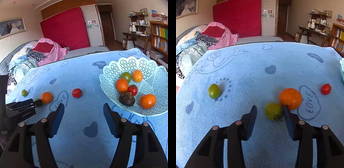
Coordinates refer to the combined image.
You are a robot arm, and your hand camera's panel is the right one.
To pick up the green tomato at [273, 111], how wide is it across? Approximately 27 millimetres.
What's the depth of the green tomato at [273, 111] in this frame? Around 115 millimetres.
